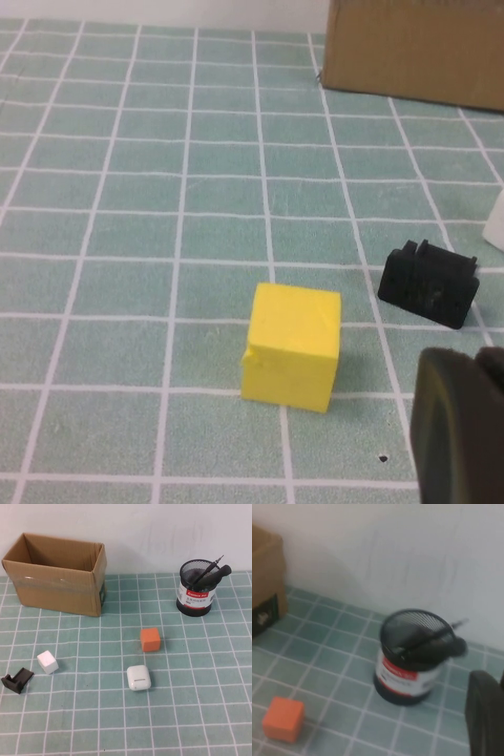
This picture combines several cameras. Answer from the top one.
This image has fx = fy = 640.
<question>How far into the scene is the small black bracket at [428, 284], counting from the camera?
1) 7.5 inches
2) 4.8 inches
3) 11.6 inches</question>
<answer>3</answer>
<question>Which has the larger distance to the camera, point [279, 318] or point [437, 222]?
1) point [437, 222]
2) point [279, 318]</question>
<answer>1</answer>
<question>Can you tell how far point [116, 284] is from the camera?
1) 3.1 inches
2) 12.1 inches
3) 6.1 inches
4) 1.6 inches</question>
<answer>2</answer>
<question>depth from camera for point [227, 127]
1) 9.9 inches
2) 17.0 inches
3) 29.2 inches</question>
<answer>2</answer>
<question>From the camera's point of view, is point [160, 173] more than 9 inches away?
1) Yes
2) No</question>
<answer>1</answer>
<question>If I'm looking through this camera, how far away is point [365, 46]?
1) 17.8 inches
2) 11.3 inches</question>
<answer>1</answer>
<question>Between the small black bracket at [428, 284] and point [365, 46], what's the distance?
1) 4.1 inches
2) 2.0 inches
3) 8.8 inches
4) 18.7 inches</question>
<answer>3</answer>
